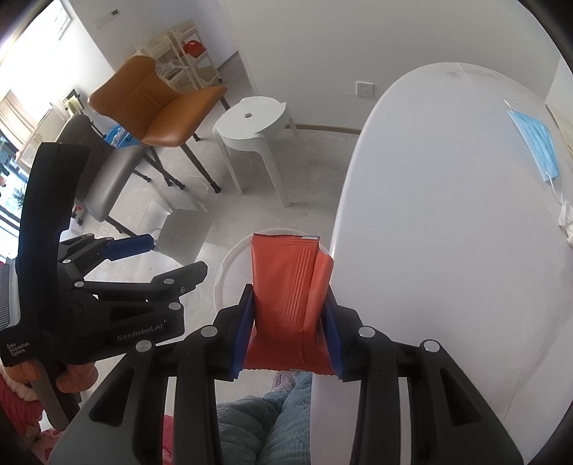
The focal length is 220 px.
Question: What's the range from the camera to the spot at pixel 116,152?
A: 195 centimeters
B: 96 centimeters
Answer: B

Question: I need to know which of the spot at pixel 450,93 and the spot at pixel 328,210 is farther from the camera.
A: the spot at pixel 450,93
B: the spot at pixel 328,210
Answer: B

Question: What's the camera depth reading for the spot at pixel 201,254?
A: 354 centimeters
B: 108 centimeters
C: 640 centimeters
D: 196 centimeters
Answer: B

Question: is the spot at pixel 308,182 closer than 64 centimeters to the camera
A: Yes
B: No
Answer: B

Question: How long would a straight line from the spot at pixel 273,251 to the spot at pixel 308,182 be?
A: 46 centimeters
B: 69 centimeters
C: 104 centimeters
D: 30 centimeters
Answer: C

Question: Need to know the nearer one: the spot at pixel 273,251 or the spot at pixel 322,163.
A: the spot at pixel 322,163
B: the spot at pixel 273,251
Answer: B

